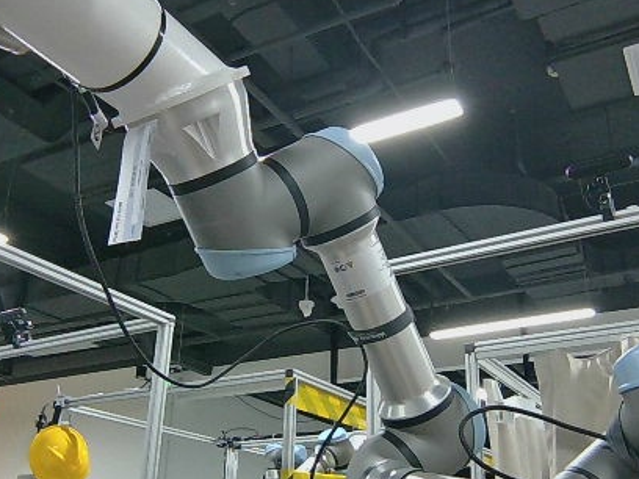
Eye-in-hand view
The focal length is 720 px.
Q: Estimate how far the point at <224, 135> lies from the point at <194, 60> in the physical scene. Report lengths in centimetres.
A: 8.8 centimetres or so.
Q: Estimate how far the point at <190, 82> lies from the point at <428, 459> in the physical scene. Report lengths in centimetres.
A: 58.0 centimetres or so.
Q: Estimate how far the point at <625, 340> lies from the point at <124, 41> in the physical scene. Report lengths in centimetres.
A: 157.6 centimetres or so.
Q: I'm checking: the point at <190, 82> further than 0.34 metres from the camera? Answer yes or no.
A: yes
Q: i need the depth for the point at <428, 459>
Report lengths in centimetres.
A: I'd say 97.5 centimetres.
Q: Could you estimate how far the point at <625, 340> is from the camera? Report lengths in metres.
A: It's roughly 1.870 metres from the lens.
